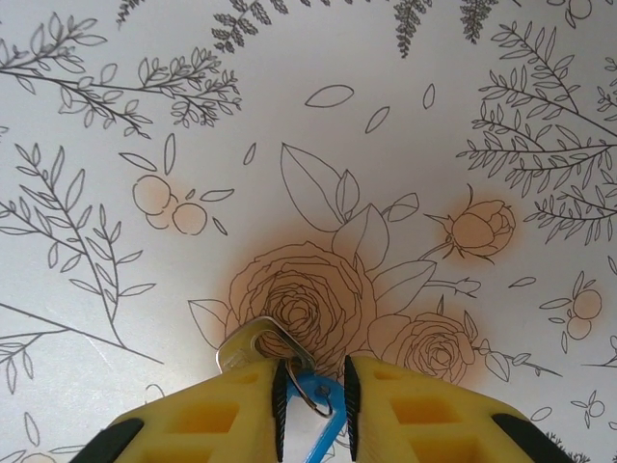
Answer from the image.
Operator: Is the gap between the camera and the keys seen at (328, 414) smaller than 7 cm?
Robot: no
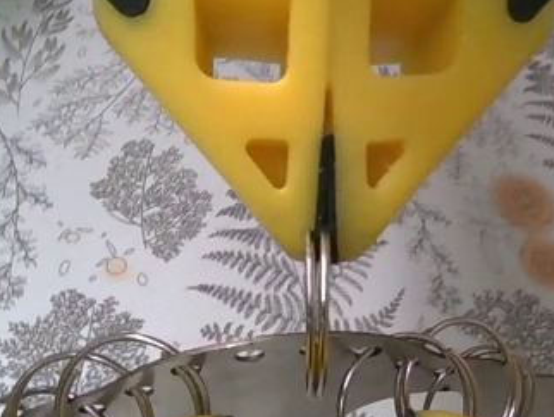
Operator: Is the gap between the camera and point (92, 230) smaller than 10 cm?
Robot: no
